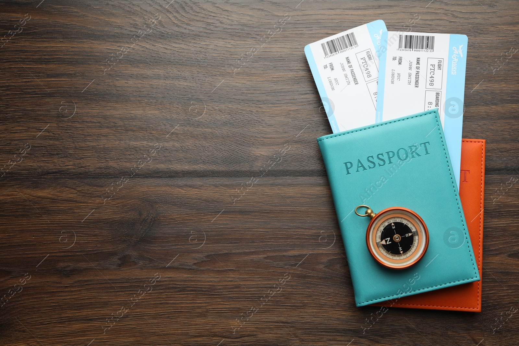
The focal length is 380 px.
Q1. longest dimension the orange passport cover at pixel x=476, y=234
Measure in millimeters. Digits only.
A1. 139

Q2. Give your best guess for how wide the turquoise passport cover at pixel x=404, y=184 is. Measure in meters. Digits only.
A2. 0.095

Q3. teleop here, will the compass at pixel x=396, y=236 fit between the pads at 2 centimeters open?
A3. nope

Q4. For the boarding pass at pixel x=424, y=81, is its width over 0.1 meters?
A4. nope

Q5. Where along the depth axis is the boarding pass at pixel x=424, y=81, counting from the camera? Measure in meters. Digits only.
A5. 0.307

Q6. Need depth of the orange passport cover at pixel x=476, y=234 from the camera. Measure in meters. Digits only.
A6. 0.300

